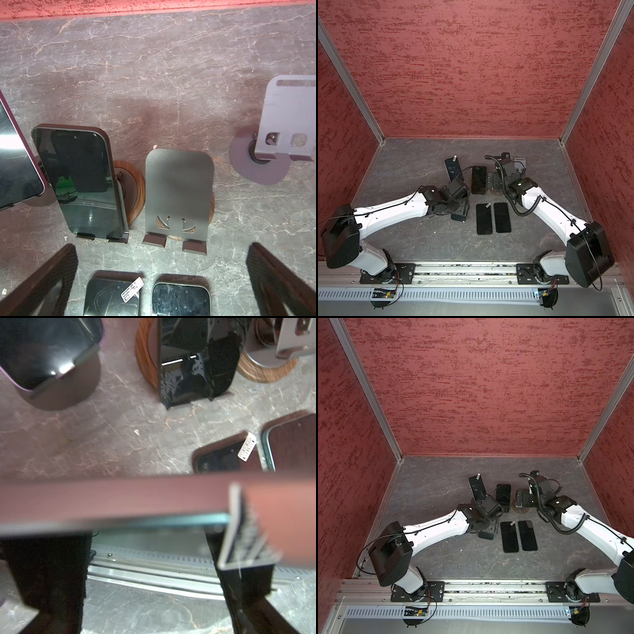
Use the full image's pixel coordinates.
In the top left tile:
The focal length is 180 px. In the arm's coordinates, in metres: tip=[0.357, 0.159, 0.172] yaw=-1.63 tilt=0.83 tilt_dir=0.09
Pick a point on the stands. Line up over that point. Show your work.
Stands: at (179, 191)
Going straight down, the gripper lands at: (173, 238)
Error right in the picture ≈ 0.009 m
Error up in the picture ≈ 0.044 m
Picture right, in the arm's axes = (cos(yaw), sin(yaw)) = (cos(-1.63), sin(-1.63)) = (-0.059, -0.998)
Picture up, in the arm's axes = (-sin(yaw), cos(yaw)) = (0.998, -0.059)
Move = error right × picture right + error up × picture up = 0.009 × (-0.059, -0.998) + 0.044 × (0.998, -0.059) = (0.043, -0.012) m
Goal = tip + move = (0.357, 0.159) + (0.043, -0.012) = (0.400, 0.147) m
Length of the move = √(0.043² + (-0.012)²) = 0.045 m
Lined up before the move (within 0.02 m)? 0.045 ≥ 0.02, so no
